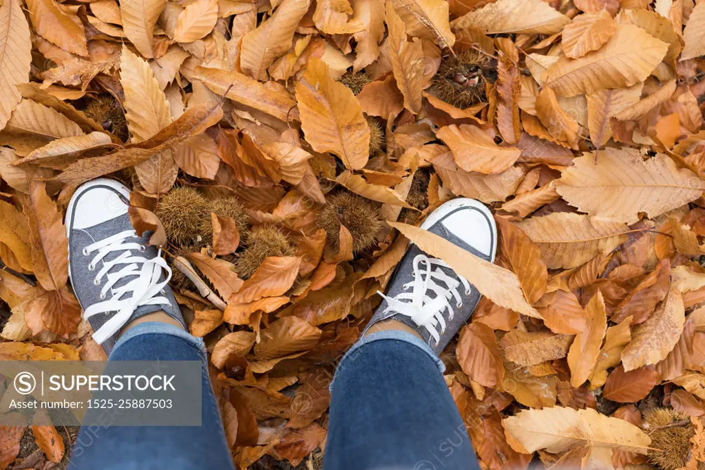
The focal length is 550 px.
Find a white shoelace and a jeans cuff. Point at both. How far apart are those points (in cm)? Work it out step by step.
White shoelace: pixel (131, 288), depth ~ 62.3 cm
Jeans cuff: pixel (388, 336), depth ~ 56.8 cm
Difference in the image plane ~ 29.1 cm
Depth difference = 62.3 - 56.8 = 5.5 cm
Distance = sqrt(difference in the image plane**2 + depth difference**2) = sqrt(29.1**2 + 5.5**2) = 29.6 cm
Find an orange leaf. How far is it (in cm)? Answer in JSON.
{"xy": [331, 116], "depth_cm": 58.2}
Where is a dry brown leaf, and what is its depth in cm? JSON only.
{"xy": [472, 268], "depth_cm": 58.0}
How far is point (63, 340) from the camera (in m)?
0.632
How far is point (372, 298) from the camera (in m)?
0.667
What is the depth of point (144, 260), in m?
0.635
